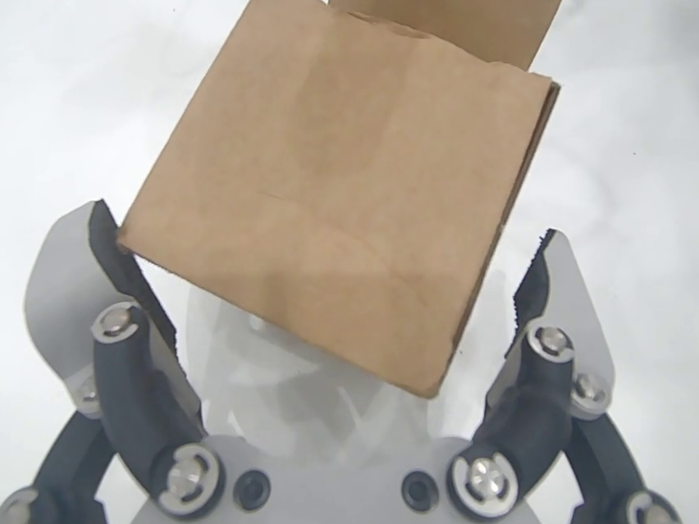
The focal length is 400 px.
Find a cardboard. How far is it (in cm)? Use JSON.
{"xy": [337, 179], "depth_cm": 10.1}
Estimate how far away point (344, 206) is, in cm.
9.9
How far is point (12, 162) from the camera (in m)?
0.19
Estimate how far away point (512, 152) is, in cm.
9.8
